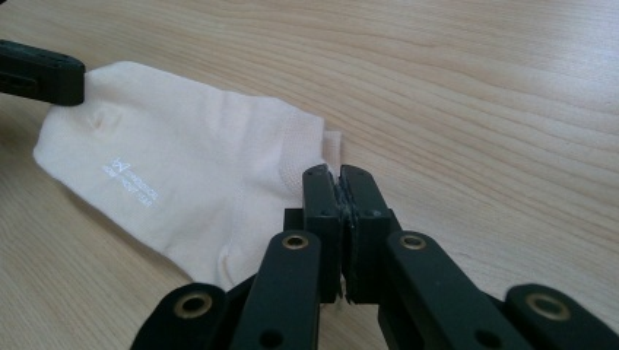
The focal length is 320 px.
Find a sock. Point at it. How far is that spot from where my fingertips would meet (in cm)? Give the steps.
Where the fingertips would meet: at (334, 193), depth ≈ 11.2 cm
Sock: at (183, 155), depth ≈ 14.9 cm
Ahead = object depth - fingertip depth = 14.9 - 11.2 = 3.7 cm
Right of the fingertips ≈ -6.8 cm
Down from the fingertips ≈ -1.6 cm
Straight-line distance = √(ahead² + right² + down²) = √(3.7² + (-6.8)² + (-1.6)²) = 7.9 cm
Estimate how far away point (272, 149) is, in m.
0.123
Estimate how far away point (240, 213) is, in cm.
11.2
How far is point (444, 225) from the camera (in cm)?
13.1
